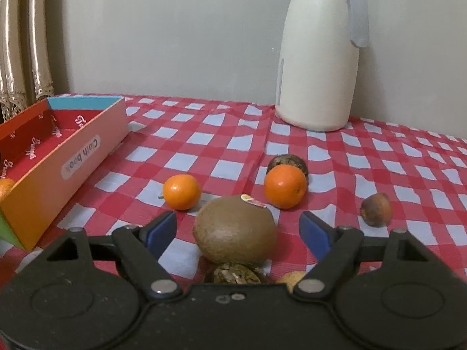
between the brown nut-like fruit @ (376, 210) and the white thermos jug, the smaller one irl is the brown nut-like fruit.
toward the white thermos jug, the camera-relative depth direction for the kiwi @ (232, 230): farther
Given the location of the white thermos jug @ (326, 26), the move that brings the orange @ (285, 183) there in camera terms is 8 centimetres to the right, 20 centimetres up and 9 centimetres forward.
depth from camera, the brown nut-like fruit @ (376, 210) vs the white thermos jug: closer
